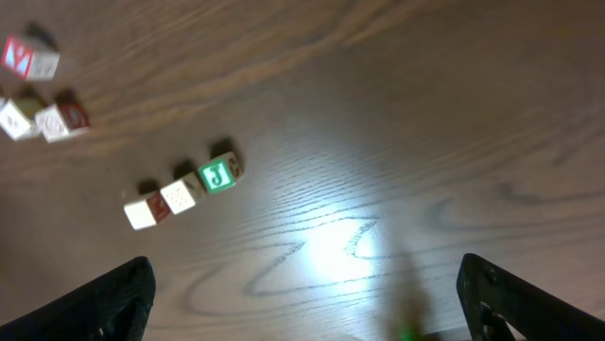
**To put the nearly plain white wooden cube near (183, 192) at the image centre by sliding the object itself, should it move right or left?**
right

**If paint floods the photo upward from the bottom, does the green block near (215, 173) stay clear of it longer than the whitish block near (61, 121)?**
no

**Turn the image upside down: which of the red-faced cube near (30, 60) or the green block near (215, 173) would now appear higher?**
the green block

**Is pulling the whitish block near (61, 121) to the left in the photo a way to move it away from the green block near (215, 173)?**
yes

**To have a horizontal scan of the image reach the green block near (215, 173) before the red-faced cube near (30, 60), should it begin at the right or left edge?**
right

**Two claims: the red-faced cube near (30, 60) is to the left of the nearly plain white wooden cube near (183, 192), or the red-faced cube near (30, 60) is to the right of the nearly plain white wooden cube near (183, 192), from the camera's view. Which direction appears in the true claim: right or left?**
left

